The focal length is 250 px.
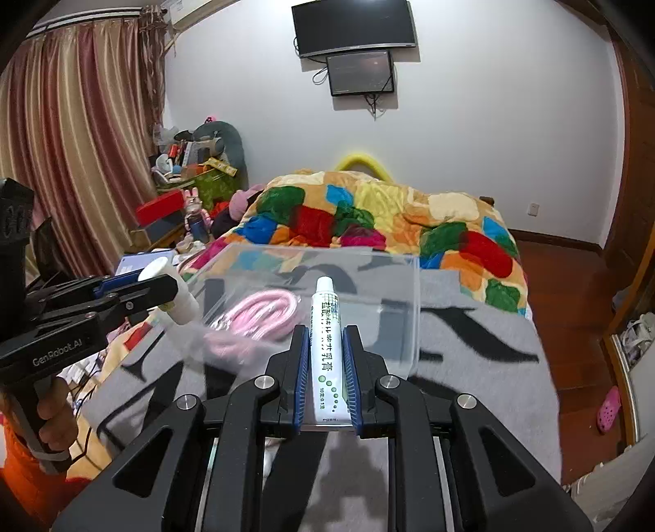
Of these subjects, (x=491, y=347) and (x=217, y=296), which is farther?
(x=217, y=296)

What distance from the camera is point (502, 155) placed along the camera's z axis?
4.000 ft

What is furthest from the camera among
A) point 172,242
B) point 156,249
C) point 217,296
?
point 172,242

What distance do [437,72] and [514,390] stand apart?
5.483ft

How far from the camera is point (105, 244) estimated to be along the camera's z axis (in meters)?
1.251

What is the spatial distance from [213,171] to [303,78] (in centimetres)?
90.3

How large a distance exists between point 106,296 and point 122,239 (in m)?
1.815

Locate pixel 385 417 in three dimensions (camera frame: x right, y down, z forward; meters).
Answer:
(0.019, 0.043, 0.064)

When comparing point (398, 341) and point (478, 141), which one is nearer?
point (398, 341)

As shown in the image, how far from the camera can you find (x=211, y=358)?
0.244 metres

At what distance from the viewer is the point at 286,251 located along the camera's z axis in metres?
0.324

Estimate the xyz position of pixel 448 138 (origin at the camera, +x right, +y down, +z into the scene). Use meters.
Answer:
(0.809, -0.849, 1.302)

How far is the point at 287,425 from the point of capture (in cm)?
6.2

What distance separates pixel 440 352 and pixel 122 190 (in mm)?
2028

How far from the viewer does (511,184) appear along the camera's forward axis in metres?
1.308

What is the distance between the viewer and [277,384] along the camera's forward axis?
2.94 inches

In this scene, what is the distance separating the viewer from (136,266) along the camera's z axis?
0.795m

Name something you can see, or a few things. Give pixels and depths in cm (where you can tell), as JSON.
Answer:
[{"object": "grey patterned blanket", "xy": [471, 360], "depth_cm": 22.5}, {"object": "bottle", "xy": [180, 295], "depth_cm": 15.6}, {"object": "white ointment tube", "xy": [326, 323], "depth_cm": 12.1}, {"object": "coiled pink cable", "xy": [262, 311]}]
